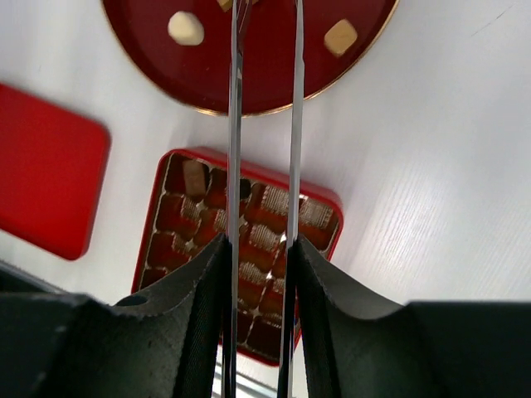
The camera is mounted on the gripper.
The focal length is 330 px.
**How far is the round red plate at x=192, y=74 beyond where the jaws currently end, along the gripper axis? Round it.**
roughly 0.24 m

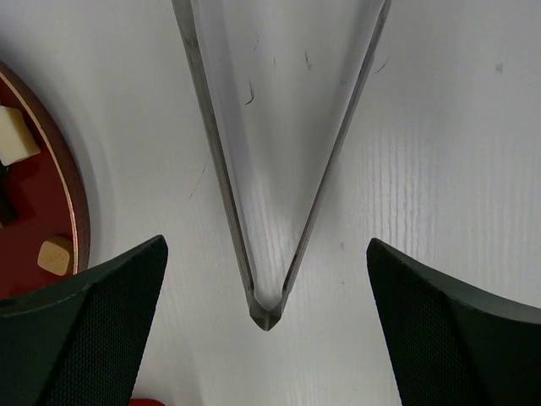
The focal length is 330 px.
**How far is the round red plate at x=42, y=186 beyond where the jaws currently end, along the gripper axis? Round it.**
roughly 0.08 m

